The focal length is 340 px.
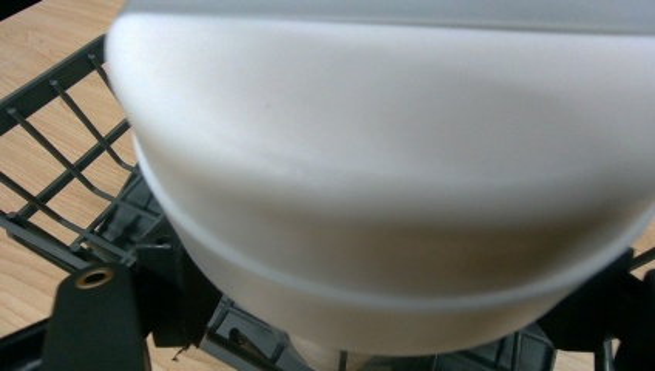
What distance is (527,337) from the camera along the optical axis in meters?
0.165

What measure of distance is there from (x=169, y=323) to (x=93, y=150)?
0.132 m

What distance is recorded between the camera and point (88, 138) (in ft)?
0.858

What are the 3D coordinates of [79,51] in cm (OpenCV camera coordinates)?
(-10.8, -5.9, 14.6)

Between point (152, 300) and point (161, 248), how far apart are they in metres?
0.013

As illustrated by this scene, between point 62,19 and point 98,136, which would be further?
point 62,19

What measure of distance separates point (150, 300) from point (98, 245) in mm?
120

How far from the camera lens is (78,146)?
0.257 metres

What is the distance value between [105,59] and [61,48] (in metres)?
0.258

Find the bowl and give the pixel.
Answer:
(386, 178)

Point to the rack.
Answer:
(70, 163)

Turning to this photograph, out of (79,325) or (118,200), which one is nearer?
(79,325)

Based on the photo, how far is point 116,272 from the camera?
0.065m

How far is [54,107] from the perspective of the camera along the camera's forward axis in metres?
0.285

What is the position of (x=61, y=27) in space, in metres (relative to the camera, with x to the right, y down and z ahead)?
(-0.291, -0.175, 0.365)

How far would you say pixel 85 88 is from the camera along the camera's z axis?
29.9cm

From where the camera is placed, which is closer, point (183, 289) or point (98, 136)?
point (183, 289)

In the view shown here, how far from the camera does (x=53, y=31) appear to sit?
35.9 cm

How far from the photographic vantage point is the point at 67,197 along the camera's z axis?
0.743ft
